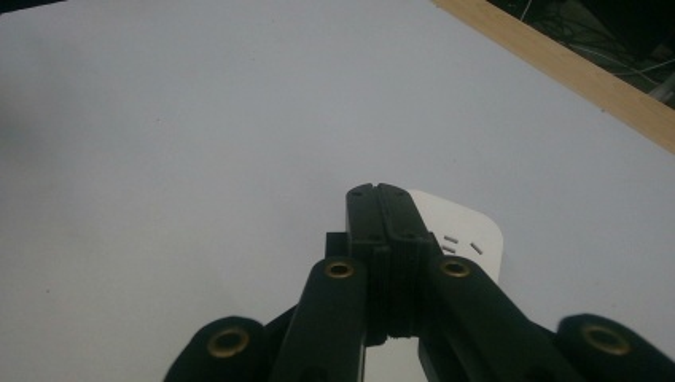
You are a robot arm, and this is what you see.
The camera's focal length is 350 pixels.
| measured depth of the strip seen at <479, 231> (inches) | 8 |
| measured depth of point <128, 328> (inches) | 7 |
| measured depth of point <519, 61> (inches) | 13 |
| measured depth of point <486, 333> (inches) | 2 |
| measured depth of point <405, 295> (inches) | 3 |
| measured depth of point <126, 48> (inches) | 12 |
